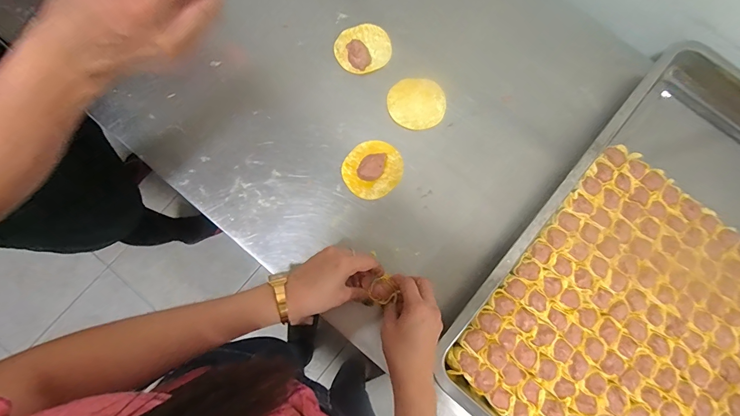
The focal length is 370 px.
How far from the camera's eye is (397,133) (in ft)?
1.741

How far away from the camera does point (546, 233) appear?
478 millimetres

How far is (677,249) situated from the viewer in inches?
18.83

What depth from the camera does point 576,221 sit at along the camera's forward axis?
18.91 inches

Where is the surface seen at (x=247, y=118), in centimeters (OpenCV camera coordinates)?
(-17.7, -13.0, 53.0)

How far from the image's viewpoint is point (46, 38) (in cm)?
24.6

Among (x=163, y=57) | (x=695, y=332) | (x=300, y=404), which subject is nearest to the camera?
(x=163, y=57)

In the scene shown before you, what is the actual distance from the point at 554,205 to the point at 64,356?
528 mm

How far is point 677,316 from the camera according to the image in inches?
18.11

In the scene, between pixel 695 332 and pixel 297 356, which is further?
pixel 297 356

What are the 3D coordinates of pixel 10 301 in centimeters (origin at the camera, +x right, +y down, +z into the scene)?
(-119.1, 30.9, 121.8)

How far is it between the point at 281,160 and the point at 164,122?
17.9 cm

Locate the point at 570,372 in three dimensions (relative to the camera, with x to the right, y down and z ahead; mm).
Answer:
(243, 199, 445)

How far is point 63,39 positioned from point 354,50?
0.350 metres

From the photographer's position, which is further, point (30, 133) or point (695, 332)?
point (695, 332)

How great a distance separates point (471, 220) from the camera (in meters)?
0.512

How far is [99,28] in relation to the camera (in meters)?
0.243

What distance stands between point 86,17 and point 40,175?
0.510 feet

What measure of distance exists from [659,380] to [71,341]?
62.9cm

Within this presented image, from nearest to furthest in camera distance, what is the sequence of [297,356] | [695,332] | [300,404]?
[300,404] < [695,332] < [297,356]

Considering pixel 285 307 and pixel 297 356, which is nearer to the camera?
pixel 285 307

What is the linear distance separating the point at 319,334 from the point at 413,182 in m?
0.867

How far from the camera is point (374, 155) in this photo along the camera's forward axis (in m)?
0.502
